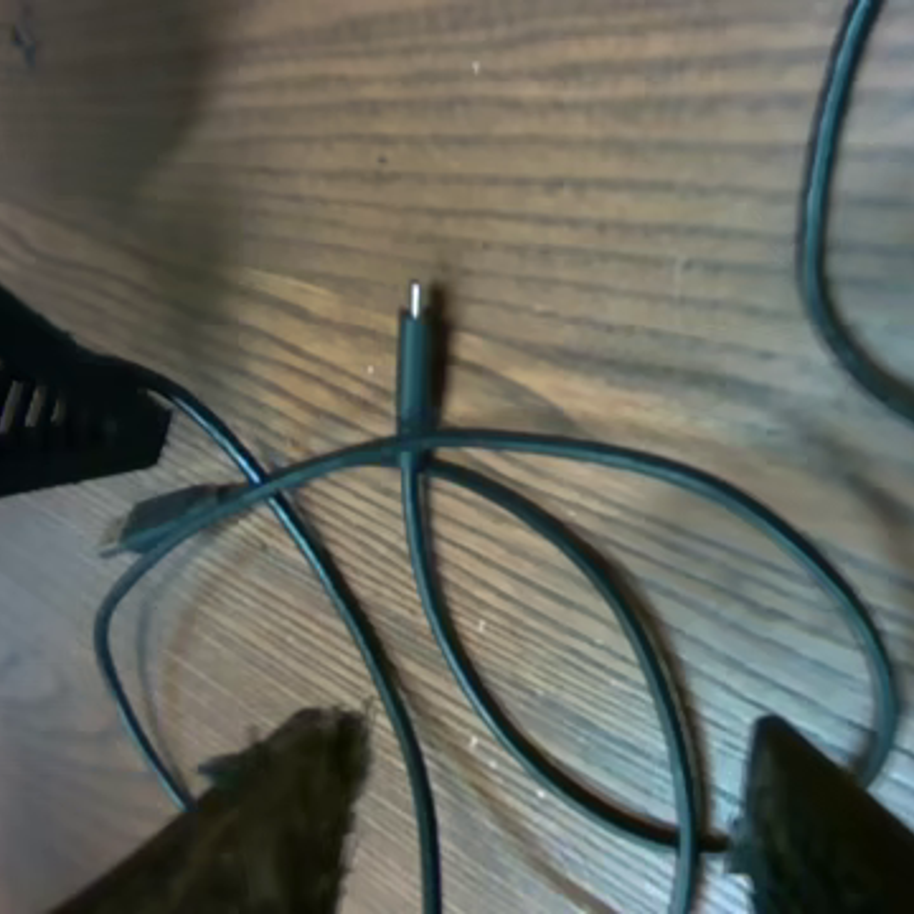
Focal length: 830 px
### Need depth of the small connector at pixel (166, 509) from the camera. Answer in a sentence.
The depth is 244mm.

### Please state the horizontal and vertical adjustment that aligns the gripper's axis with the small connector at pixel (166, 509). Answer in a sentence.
It's 117mm left and 45mm down.

